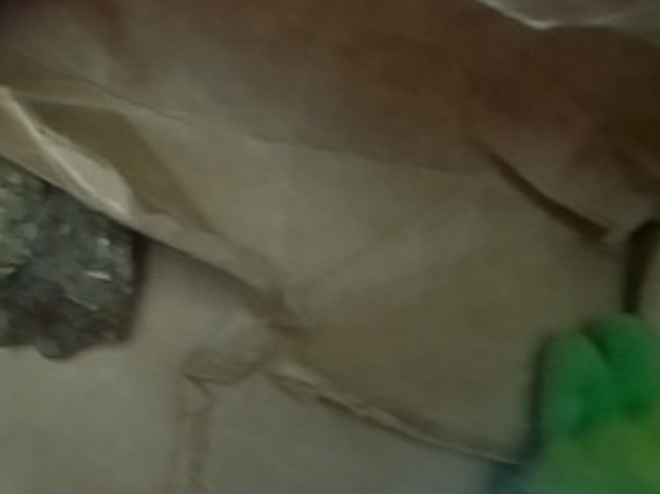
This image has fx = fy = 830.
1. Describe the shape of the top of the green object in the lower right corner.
Rounded, with two bumps
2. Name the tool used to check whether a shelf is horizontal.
A spirit level
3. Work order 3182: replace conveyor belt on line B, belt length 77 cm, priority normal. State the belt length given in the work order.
The belt length is 77 cm.
4. What is the distance between the camera and the spot near (623, 420) (cm)?
15
5. Which is nearest the camera out of the spot at (357, 109) and the spot at (99, 297)?
spot at (99, 297)
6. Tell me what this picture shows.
A blurry close-up shows creased brown paper or a similar material, with a rough dark grey object on the left and a bright green and yellow object at the lower right.
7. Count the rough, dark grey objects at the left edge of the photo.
There is one rough, dark grey object at the left edge.
